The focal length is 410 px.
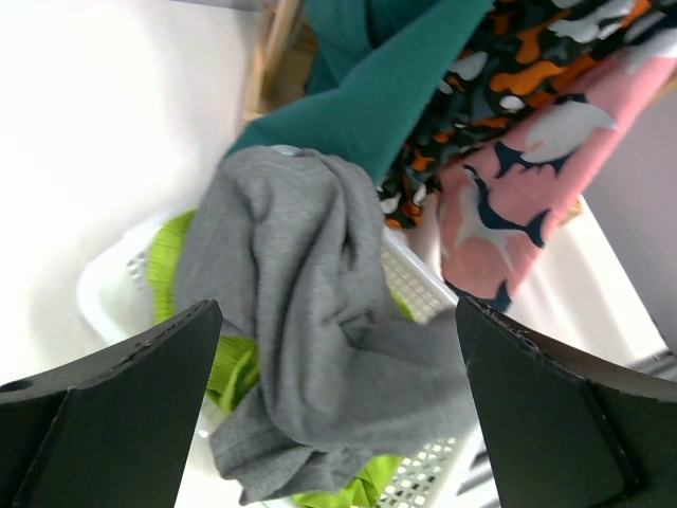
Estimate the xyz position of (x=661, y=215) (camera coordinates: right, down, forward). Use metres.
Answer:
(0.589, -0.062, 0.748)

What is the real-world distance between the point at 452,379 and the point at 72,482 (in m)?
0.232

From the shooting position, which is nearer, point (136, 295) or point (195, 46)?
point (136, 295)

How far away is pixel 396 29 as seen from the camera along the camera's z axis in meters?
0.350

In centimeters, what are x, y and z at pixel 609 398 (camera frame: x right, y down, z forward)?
(4.3, 2.3, 6.5)

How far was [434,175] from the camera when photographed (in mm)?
515

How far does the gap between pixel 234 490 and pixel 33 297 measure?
256mm

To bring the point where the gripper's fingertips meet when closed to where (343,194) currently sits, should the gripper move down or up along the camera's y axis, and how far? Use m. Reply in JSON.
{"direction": "up", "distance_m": 0.064}

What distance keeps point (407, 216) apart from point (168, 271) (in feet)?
1.053

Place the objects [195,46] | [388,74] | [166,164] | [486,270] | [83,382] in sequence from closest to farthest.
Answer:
[83,382] → [388,74] → [486,270] → [166,164] → [195,46]

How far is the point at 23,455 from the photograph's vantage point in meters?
0.060

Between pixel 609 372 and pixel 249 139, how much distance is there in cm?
44.4

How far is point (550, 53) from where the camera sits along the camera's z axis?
1.081 ft

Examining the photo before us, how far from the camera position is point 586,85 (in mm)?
333

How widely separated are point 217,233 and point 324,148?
0.170m

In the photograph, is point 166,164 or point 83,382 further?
point 166,164

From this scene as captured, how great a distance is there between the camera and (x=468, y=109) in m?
0.399

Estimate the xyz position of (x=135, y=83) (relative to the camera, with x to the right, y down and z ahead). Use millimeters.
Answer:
(-260, -214, 533)

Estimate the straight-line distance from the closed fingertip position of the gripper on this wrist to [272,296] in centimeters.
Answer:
15.5

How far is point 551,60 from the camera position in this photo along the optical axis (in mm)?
330

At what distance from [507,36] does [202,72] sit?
1.333ft

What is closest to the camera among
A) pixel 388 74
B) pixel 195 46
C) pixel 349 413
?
pixel 349 413

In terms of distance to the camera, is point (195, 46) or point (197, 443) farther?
point (195, 46)

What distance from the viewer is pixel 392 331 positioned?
29.6 cm

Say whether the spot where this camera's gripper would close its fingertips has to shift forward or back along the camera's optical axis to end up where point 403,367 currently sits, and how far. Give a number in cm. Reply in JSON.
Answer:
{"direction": "forward", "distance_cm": 12.8}

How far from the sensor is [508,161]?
403 mm

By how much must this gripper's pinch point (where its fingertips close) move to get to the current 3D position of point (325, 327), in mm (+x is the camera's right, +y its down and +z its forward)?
(-8, 36, 141)
